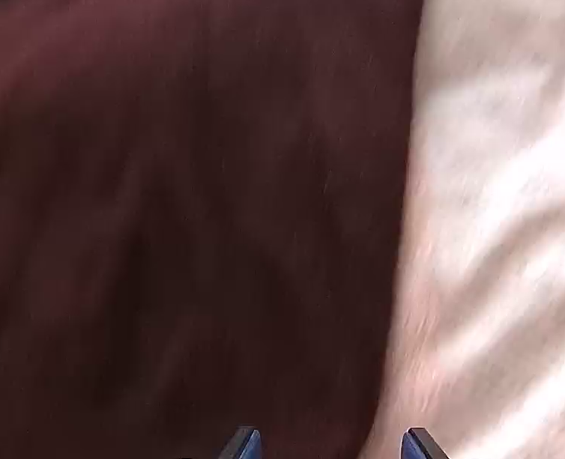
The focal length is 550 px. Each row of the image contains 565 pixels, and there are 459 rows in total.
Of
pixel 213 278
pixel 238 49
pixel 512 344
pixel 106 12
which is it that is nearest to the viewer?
pixel 512 344

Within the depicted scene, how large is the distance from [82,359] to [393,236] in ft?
0.426

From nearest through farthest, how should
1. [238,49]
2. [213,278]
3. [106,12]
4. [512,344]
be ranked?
[512,344] < [213,278] < [238,49] < [106,12]

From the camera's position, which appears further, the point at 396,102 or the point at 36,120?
the point at 36,120

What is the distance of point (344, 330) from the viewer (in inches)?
7.45

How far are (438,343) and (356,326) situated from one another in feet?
0.094

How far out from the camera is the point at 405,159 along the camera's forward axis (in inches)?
8.49

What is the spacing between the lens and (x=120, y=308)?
0.706 feet

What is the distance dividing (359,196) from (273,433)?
0.091 m

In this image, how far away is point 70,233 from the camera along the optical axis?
237mm

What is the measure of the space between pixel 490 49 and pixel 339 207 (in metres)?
0.107

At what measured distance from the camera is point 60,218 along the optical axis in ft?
0.795

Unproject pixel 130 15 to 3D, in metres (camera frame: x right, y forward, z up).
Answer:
(-0.083, 0.285, 0.118)

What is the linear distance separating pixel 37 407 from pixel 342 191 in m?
0.152

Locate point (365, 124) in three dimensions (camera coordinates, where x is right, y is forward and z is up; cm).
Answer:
(3.2, 22.2, 4.2)

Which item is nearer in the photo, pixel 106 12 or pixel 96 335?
pixel 96 335

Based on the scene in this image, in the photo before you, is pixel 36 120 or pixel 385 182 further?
pixel 36 120

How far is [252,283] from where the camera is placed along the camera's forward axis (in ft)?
0.667

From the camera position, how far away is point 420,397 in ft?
0.567

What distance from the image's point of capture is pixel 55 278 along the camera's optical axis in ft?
0.754

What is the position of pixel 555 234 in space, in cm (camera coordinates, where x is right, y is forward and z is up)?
(9.6, 18.4, 0.0)

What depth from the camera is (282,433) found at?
0.180 metres

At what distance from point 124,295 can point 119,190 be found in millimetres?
47
